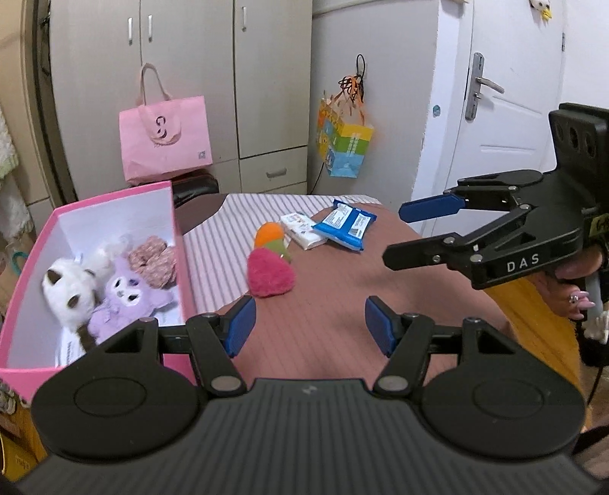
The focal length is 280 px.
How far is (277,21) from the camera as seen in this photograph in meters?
0.894

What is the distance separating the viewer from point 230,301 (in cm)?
34.8

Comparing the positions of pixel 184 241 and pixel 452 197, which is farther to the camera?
pixel 184 241

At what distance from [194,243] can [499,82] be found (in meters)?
1.018

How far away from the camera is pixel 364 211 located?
52.0cm

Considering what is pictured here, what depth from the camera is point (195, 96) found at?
2.798 feet

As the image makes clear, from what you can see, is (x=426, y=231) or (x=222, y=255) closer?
(x=222, y=255)

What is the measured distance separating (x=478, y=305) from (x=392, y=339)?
33.8 cm

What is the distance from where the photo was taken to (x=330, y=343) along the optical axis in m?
0.303

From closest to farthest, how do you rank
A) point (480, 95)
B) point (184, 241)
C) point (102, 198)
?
point (102, 198)
point (184, 241)
point (480, 95)

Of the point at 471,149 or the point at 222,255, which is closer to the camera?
the point at 222,255

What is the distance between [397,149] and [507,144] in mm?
516

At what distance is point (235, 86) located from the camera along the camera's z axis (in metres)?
0.975

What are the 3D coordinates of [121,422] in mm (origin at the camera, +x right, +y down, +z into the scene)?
(-39, 39, 40)

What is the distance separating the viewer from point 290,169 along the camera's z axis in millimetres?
1333

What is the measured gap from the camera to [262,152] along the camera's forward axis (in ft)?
3.939

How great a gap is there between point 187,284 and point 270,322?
108mm

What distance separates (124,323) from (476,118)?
1.012 metres

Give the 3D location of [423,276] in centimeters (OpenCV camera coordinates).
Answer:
(17.5, 6.3, 40.2)

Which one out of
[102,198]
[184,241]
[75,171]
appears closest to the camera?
[102,198]

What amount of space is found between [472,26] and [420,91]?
0.943ft

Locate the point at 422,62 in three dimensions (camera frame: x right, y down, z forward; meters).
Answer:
(0.313, -0.470, 0.625)

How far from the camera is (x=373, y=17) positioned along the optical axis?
0.718m
